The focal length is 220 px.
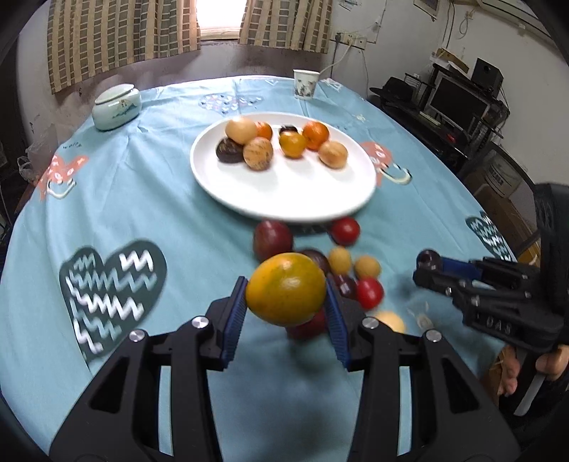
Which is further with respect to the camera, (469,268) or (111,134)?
(111,134)

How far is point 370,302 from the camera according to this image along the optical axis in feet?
0.575

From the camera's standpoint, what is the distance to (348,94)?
602 millimetres

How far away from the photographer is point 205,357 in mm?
60

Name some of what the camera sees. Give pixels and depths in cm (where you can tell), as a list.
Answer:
- monitor (459, 103)
- lidded ceramic jar (116, 106): 32.5 cm
- blue tablecloth (149, 199): 24.1 cm
- paper cup (305, 84): 50.2 cm

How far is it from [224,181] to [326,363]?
0.234 m

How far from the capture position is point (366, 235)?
0.827 ft

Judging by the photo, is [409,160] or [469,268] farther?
[409,160]

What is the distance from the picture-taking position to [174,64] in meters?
0.790

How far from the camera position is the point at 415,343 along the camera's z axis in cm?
6.3

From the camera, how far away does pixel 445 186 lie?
13.77 inches

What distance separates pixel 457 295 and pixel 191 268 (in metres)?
0.231

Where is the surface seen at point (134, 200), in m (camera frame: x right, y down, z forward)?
(-0.196, -0.033, 0.236)

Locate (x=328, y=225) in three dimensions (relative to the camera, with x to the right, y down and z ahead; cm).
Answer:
(5.2, -0.1, 25.3)

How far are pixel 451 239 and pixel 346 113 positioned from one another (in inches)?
15.48

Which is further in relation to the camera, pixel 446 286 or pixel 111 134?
pixel 111 134

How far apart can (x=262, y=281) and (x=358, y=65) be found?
1500 mm

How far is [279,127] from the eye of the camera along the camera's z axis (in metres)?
0.364
